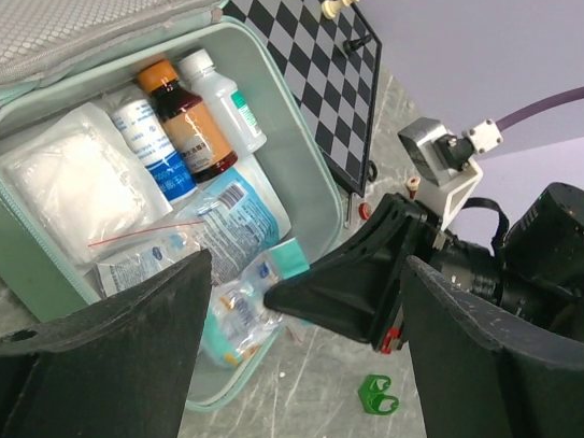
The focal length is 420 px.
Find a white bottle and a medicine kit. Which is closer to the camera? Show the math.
White bottle: pixel (227, 103), depth ≈ 37.6 cm
Medicine kit: pixel (79, 23), depth ≈ 23.6 cm
Depths: 23.6 < 37.6
Closer to the camera: medicine kit
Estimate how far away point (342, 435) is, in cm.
51.0
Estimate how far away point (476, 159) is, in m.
1.047
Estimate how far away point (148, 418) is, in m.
0.098
